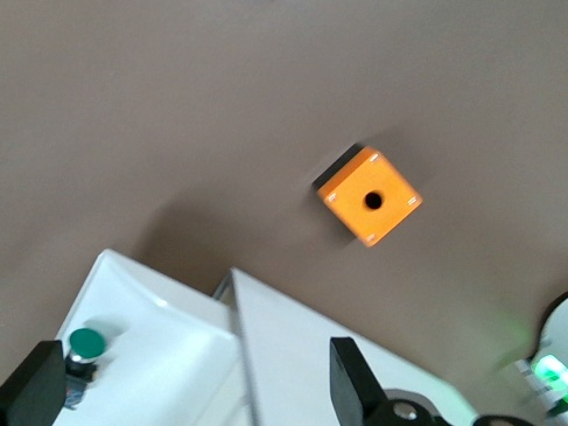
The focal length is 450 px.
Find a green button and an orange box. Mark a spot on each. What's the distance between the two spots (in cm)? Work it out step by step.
Green button: at (88, 343), depth ≈ 45.1 cm
Orange box: at (362, 189), depth ≈ 46.6 cm
Difference across the image ≈ 31.9 cm
Depth difference = 46.6 - 45.1 = 1.5 cm
Total distance = sqrt(difference across the image^2 + depth difference^2) = sqrt(31.9^2 + 1.5^2) = 31.9 cm
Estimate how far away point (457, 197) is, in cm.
54.0
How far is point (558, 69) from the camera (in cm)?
50.4
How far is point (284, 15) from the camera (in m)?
0.48
